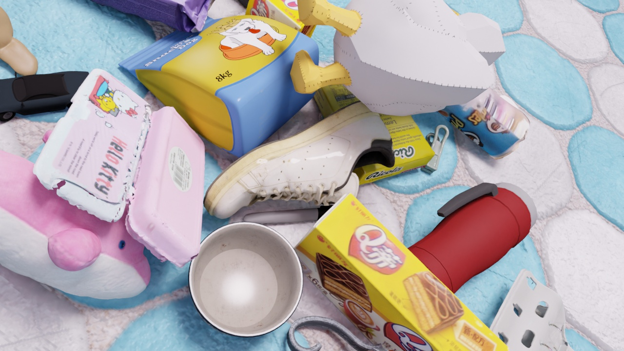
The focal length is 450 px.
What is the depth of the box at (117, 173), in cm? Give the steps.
Edges: (43, 146), (200, 244)
Real span across the line of sight ≈ 17.9 cm
Apparent span = √((200 - 43)² + (244 - 146)²) = 185 px
Distance = focal length × real span / apparent span = 450 × 17.9 / 185 = 43.5 cm
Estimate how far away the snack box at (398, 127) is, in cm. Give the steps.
Edges: (341, 84), (392, 176)
Real span across the line of sight ≈ 14.9 cm
Apparent span = √((392 - 341)² + (176 - 84)²) = 105 px
Distance = focal length × real span / apparent span = 450 × 14.9 / 105 = 63.9 cm
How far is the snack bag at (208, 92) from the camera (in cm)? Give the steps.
Edges: (174, 31), (282, 126)
Real span across the line of sight ≈ 18.3 cm
Apparent span = √((282 - 174)² + (126 - 31)²) = 144 px
Distance = focal length × real span / apparent span = 450 × 18.3 / 144 = 57.2 cm
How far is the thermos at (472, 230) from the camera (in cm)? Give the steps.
Edges: (429, 271), (523, 189)
Real span across the line of sight ≈ 15.8 cm
Apparent span = √((523 - 429)² + (271 - 189)²) = 125 px
Distance = focal length × real span / apparent span = 450 × 15.8 / 125 = 56.9 cm
